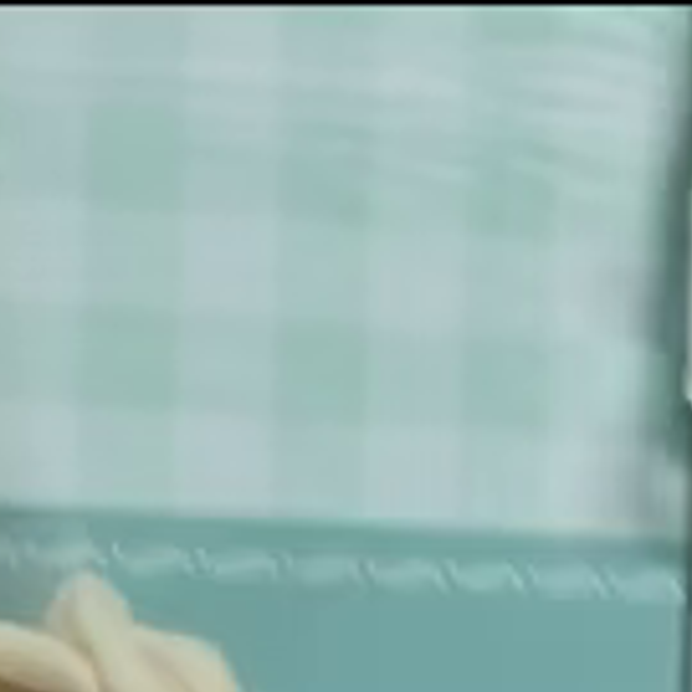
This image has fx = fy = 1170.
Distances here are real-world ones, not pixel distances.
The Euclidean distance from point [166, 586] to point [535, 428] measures eighteen centimetres.
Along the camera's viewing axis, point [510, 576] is fifty-three centimetres out.
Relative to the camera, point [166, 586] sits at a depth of forty-seven centimetres.
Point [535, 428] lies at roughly fifty-four centimetres from the camera.
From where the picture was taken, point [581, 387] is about fifty-five centimetres away.
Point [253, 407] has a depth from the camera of forty-nine centimetres.
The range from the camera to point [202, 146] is fifty-one centimetres.
